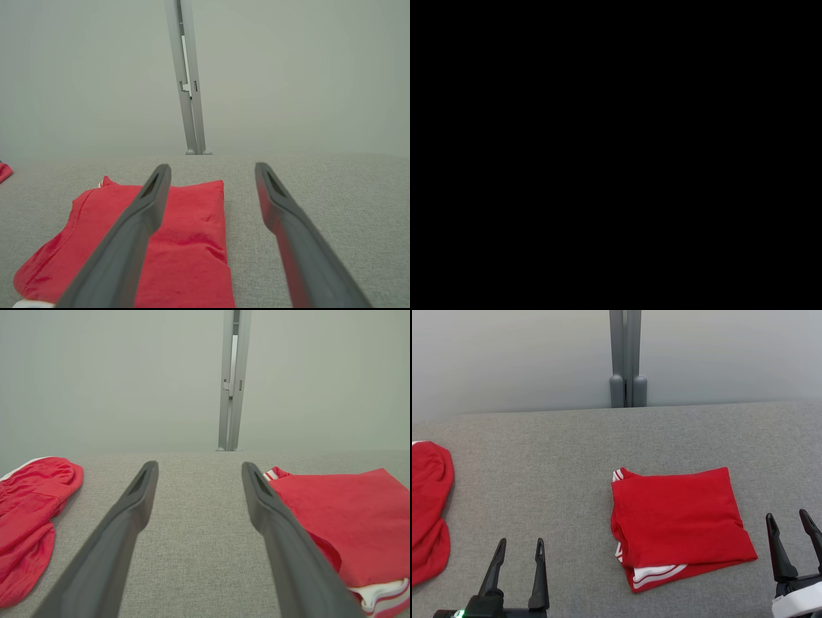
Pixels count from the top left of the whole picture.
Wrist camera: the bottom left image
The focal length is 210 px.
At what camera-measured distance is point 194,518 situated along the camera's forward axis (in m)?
0.30

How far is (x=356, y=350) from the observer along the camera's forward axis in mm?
721

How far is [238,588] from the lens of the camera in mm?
220

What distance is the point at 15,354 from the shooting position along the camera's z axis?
61.9 cm

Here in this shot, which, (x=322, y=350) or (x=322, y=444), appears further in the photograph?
(x=322, y=444)

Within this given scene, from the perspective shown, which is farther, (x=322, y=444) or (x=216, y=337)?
(x=322, y=444)

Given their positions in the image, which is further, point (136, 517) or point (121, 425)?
point (121, 425)

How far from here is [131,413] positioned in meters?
0.75

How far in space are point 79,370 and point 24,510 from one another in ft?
1.89

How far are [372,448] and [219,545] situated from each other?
975mm

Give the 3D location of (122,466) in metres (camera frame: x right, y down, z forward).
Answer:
(-0.173, 0.006, 0.431)

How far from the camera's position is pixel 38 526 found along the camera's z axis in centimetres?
25.5

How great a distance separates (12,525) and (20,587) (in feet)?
0.28

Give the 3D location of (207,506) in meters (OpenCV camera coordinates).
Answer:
(0.004, 0.065, 0.319)

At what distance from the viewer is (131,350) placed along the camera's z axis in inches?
25.90

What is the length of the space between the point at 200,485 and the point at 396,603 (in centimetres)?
26.9

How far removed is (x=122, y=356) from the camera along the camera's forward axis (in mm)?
662
